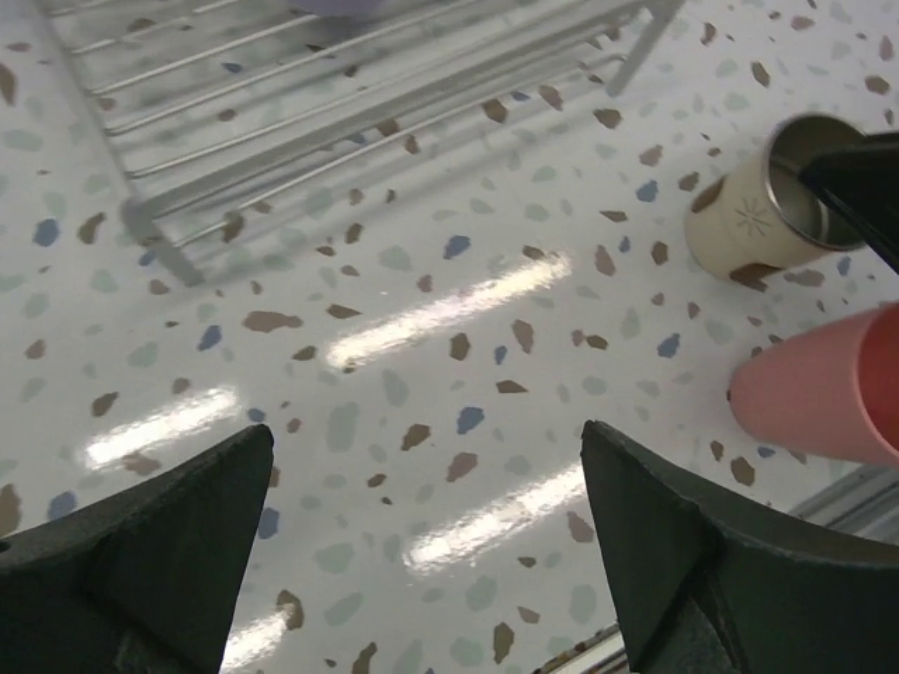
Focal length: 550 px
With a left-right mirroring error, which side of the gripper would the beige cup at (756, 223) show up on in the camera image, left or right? Left
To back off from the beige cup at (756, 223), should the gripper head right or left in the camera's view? Left
